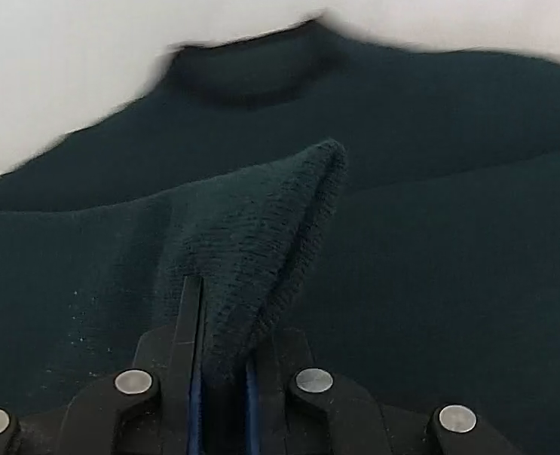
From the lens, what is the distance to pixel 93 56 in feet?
1.625

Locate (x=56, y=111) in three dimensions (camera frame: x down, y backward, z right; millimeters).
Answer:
(-131, -481, -255)

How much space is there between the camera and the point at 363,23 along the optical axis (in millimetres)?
401

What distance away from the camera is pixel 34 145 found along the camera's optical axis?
472 mm

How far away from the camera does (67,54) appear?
1.682 feet

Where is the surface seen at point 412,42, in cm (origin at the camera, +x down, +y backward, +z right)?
(-15.9, -37.8, 12.0)

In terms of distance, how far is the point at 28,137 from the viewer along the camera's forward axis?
0.481 metres

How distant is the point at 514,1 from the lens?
35.4 cm

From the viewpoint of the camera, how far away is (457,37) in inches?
14.37

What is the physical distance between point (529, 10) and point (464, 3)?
6.3 cm

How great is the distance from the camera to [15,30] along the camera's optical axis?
0.577 meters

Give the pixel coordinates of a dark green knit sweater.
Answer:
(497,227)
